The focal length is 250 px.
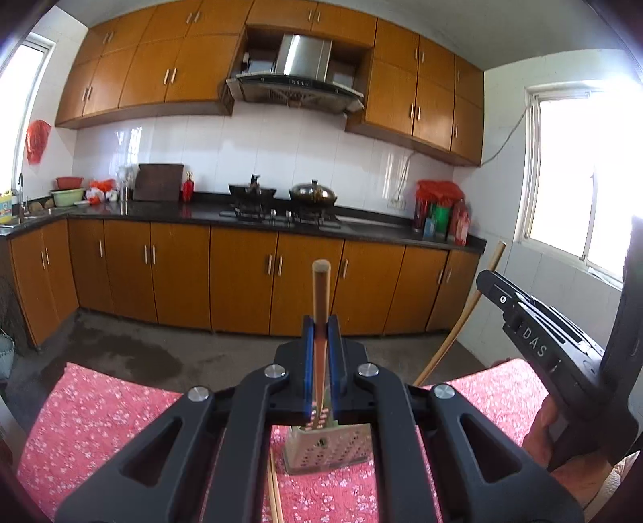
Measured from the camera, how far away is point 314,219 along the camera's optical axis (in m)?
1.591

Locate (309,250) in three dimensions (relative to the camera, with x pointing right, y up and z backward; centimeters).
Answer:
(-6.2, 7.1, -142.5)

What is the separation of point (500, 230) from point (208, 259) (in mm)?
2056

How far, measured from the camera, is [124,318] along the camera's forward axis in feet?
4.496

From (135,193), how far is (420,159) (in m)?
2.467

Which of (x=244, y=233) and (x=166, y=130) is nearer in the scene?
(x=244, y=233)

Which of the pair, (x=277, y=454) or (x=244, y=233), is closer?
(x=277, y=454)

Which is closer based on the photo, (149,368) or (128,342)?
(149,368)

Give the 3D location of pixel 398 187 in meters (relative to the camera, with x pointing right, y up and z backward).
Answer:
(0.685, 0.662, -2.027)

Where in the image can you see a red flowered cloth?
(101, 406)

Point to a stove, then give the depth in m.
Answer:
[277,215], 1.511 m

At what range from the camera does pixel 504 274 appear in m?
1.468

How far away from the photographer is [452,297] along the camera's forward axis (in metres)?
1.774

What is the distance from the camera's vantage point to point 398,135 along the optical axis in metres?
1.579

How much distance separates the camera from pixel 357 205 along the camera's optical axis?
200.3 centimetres

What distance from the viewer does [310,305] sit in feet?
5.072

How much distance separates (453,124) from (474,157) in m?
0.348

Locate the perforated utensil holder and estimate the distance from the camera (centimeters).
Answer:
[328,449], 24.5 centimeters

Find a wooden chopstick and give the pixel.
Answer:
(320, 298)

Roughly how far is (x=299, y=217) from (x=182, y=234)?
28.78 inches

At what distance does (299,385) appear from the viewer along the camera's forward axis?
7.3cm

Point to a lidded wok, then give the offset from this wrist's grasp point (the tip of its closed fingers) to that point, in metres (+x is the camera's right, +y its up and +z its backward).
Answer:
(314, 192), offset (-0.037, 0.476, -1.383)
